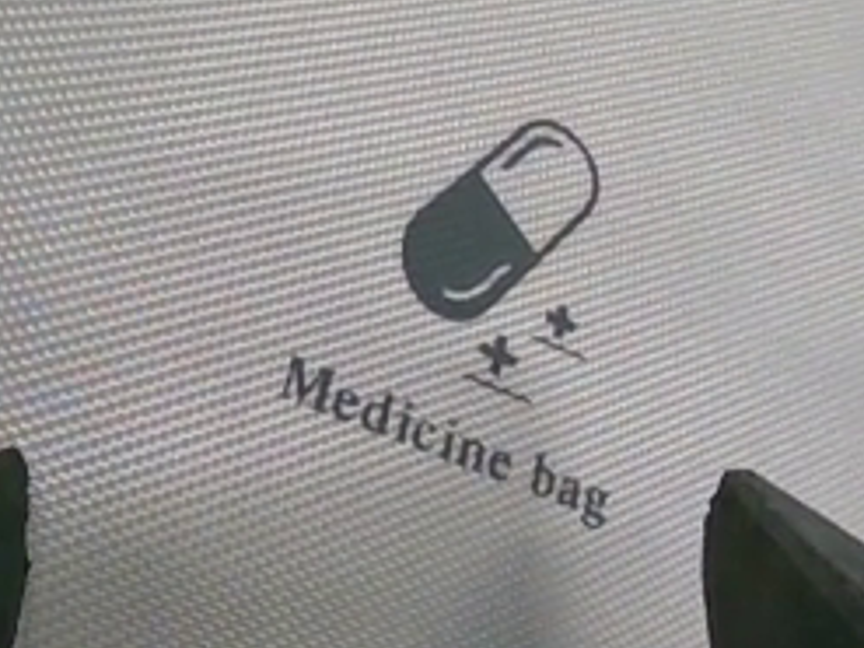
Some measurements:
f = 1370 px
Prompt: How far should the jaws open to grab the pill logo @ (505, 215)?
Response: 1.6cm.

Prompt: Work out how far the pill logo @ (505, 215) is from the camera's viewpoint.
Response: 18.8cm.

